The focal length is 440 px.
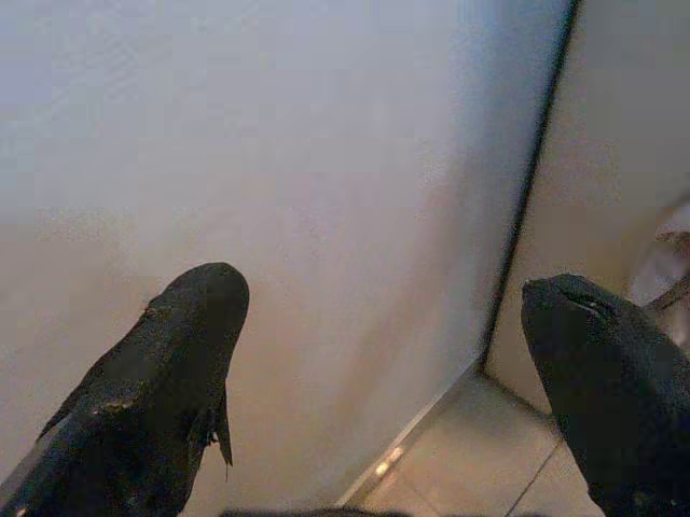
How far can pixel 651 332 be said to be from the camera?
0.236 feet

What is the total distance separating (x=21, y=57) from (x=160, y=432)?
0.122m

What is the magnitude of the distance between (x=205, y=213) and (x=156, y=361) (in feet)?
0.477

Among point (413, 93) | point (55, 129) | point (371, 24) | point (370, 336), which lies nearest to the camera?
point (55, 129)

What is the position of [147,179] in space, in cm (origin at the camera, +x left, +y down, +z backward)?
(7.7, -3.2, -17.1)

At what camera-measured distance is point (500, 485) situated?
0.814 meters

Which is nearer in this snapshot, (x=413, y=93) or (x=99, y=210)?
(x=99, y=210)

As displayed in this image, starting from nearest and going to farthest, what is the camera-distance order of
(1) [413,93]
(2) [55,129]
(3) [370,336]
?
(2) [55,129]
(1) [413,93]
(3) [370,336]

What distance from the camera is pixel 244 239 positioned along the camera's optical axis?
0.230 metres

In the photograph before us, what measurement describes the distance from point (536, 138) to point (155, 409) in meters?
0.462

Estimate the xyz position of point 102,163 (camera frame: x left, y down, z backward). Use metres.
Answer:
(0.086, -0.035, -0.156)

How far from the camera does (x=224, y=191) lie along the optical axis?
0.203 meters

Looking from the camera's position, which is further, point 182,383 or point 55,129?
point 55,129

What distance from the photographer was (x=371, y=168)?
0.282 meters

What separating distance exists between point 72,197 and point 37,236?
0.018 meters

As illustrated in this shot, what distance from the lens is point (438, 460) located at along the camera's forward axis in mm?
841

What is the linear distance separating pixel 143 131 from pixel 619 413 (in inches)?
6.47

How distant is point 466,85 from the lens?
310mm

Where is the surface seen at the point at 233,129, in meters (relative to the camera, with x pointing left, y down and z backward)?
(0.048, -0.057, -0.190)

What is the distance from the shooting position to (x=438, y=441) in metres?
0.860

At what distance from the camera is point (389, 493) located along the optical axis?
0.813 metres

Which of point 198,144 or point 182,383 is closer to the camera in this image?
point 182,383
